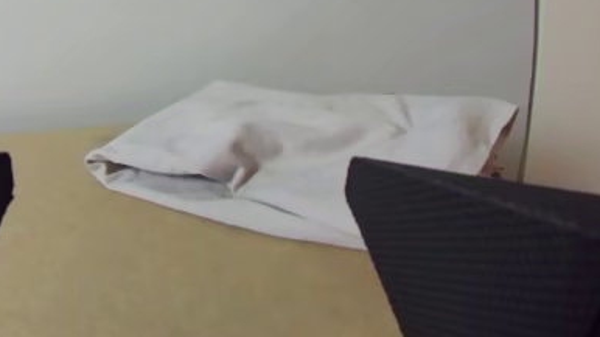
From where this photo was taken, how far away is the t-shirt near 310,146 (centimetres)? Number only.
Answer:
42.2
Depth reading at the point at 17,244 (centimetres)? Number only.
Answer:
33.8
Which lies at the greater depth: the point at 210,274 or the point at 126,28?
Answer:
point at 126,28
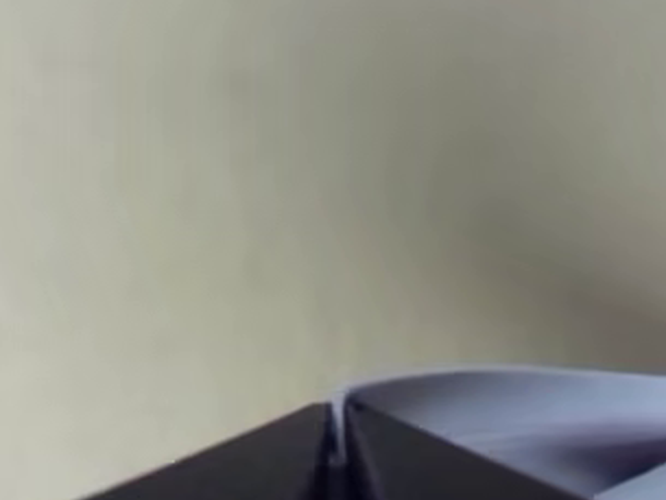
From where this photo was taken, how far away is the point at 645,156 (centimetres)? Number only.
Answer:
32.5
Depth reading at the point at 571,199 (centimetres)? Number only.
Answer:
30.3
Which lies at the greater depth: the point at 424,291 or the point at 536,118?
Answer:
point at 536,118
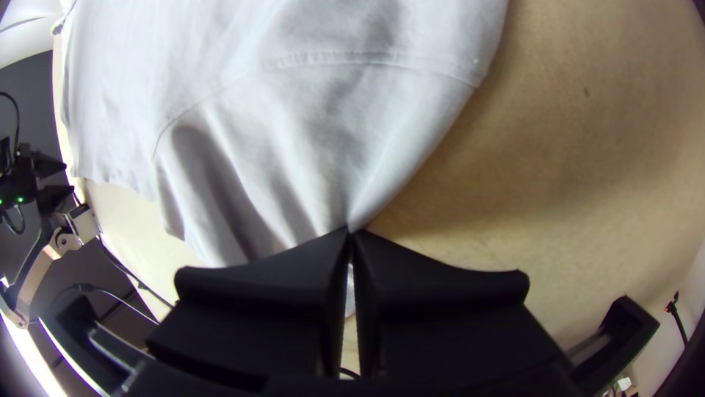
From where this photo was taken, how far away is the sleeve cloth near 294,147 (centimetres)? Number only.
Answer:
10.0
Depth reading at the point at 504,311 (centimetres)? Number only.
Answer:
3.6
